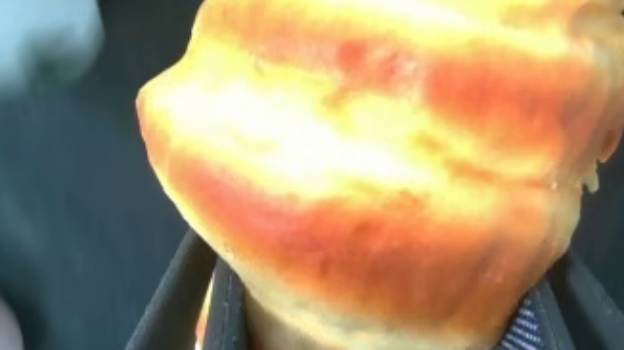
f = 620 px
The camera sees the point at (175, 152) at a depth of 3 in.
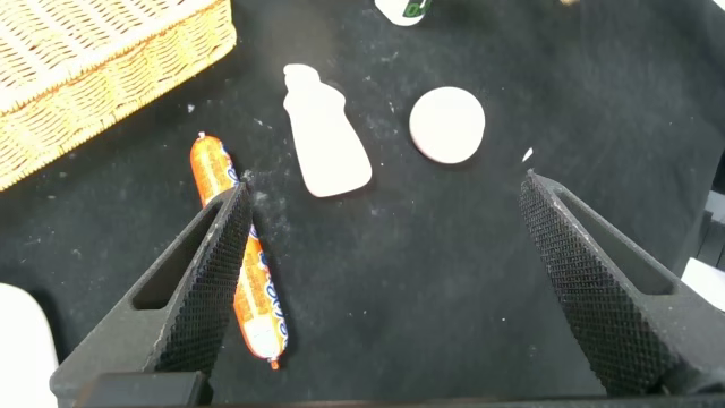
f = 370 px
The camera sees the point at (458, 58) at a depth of 15 in.
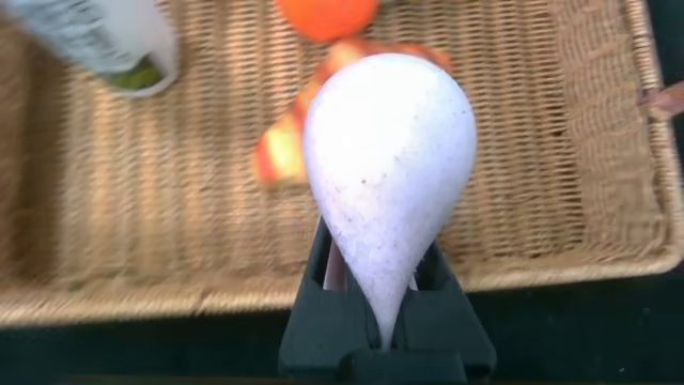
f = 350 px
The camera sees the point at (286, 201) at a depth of 9 in.
